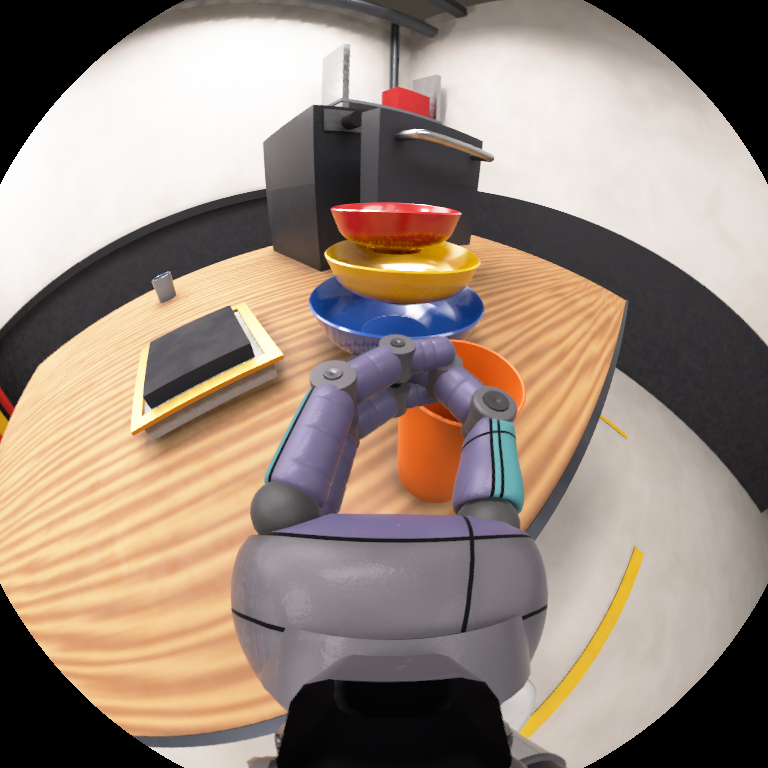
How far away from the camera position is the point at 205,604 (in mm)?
99

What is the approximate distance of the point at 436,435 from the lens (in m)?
0.113

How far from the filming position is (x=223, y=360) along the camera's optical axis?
227 millimetres

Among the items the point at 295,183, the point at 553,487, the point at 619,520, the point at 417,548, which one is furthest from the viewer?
the point at 619,520

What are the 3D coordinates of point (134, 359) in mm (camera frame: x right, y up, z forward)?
(-420, 41, 295)

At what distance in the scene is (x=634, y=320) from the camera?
1.420 metres

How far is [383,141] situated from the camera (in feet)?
0.953

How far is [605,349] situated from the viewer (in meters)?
0.333

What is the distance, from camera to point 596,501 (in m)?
0.903

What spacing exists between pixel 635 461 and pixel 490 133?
2.977 m

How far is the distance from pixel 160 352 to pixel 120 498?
6.89 inches

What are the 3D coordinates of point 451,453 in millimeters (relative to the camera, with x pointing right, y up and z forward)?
(32, -33, 118)

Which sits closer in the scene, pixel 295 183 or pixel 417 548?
pixel 417 548

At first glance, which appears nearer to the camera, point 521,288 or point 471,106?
point 521,288

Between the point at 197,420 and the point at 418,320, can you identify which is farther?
the point at 418,320

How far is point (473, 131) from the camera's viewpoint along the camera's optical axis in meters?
1.624

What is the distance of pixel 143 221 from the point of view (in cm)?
118.4

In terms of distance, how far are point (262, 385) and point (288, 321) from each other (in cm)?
13.6

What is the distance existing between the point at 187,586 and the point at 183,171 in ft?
8.690

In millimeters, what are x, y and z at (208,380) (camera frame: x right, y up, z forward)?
(-172, 3, 216)

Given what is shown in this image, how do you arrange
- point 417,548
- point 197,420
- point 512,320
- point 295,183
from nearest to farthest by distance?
1. point 417,548
2. point 197,420
3. point 512,320
4. point 295,183

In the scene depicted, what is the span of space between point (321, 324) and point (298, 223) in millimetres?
429

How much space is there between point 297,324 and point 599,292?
2.802ft
